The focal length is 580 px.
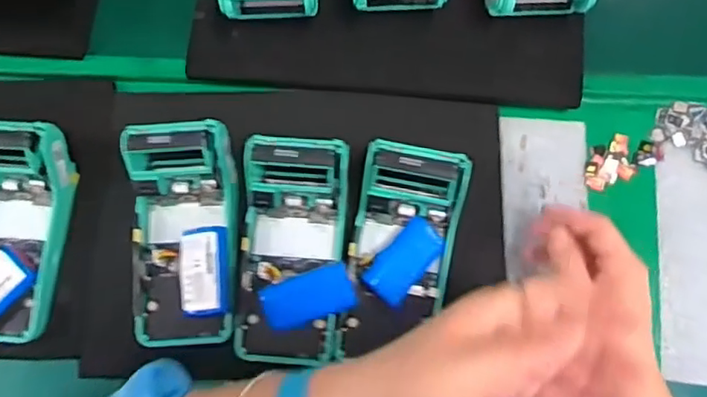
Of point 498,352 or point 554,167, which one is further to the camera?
point 554,167

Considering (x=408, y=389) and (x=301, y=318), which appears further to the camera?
(x=301, y=318)

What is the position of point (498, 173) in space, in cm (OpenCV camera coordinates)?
(12.3, -2.1, 49.6)

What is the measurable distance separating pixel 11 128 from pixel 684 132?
552mm

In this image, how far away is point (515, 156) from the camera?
0.505 meters

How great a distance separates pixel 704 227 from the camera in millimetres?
489

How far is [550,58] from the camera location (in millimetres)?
505

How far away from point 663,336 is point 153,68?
1.583ft

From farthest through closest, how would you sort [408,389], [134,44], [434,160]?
[134,44] > [434,160] > [408,389]

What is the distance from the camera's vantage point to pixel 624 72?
0.524 meters

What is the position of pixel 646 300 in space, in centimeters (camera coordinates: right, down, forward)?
(20.1, 7.0, 39.9)

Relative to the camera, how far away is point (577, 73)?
1.634 feet

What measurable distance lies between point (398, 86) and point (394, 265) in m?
0.173

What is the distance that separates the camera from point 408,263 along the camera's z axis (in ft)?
1.460

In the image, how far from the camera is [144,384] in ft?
1.128

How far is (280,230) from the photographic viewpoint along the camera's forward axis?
474mm

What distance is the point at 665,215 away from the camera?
0.489 m

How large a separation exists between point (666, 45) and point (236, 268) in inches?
16.53

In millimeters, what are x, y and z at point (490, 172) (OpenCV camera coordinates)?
(117, -23, 496)

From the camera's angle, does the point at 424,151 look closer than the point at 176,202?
Yes

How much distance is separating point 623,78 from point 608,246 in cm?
19.2

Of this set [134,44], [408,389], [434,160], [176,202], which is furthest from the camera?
[134,44]

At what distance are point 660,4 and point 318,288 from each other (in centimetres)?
39.9
